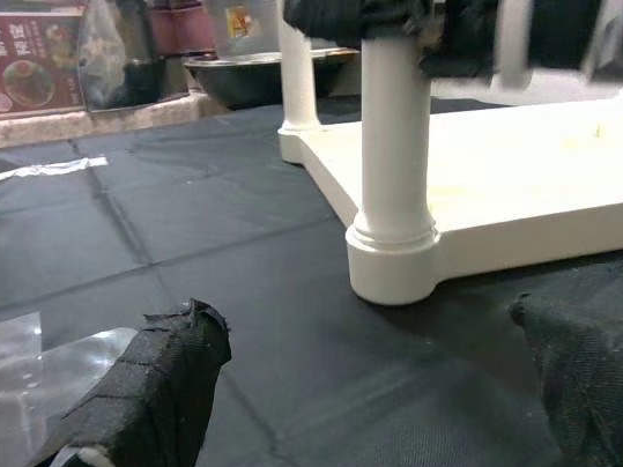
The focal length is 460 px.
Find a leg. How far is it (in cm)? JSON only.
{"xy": [392, 237], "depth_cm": 26.2}
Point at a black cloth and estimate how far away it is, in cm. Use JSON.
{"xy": [375, 428], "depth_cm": 19.4}
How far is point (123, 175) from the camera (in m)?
0.541
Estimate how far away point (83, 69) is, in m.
1.017
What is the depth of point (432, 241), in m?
0.268
